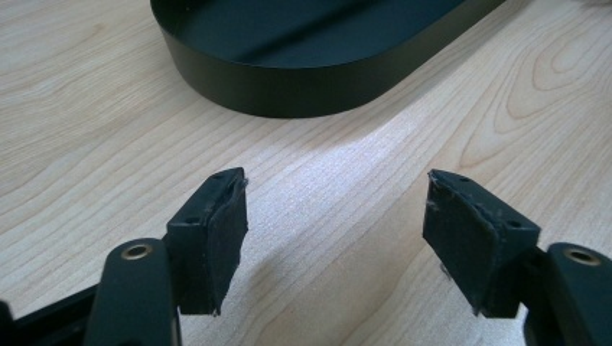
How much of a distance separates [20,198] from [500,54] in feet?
0.838

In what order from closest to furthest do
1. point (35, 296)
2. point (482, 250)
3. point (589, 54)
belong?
point (482, 250) < point (35, 296) < point (589, 54)

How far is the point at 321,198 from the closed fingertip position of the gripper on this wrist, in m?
0.020

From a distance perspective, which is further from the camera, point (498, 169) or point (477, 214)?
point (498, 169)

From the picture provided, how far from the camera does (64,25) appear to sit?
202mm

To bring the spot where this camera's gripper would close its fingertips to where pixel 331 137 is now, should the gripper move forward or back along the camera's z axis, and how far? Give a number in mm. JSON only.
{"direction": "forward", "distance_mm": 37}

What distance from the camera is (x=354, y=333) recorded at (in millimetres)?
105

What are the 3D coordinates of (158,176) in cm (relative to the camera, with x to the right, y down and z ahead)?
(-6.6, 0.1, 13.9)

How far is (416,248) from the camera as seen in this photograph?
0.121 metres

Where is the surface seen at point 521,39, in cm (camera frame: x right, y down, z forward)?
(13.3, -8.3, 19.2)

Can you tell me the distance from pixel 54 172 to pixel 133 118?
0.136 ft

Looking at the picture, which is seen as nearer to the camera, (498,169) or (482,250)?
(482,250)

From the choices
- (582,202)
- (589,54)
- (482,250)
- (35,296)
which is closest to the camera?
(482,250)

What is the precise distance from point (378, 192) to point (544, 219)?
68mm

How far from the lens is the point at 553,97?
0.165m

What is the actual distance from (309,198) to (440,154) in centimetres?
6.5

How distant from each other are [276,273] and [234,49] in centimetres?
13.3

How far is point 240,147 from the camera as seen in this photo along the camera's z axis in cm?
14.7

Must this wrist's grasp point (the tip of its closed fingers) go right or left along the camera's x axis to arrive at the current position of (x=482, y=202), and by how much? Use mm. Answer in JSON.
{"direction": "right", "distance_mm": 33}

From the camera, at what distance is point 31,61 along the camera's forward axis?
0.595ft

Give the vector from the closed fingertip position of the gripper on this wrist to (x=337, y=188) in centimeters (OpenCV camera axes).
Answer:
(0.4, -0.1, 2.2)

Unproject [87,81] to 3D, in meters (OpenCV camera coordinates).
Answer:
(-0.121, -0.051, 0.172)

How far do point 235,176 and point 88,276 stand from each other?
0.073m

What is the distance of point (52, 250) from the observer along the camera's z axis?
0.394ft

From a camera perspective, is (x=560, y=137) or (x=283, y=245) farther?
(x=560, y=137)

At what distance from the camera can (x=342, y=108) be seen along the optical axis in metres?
0.157

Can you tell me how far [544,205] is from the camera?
0.131 m
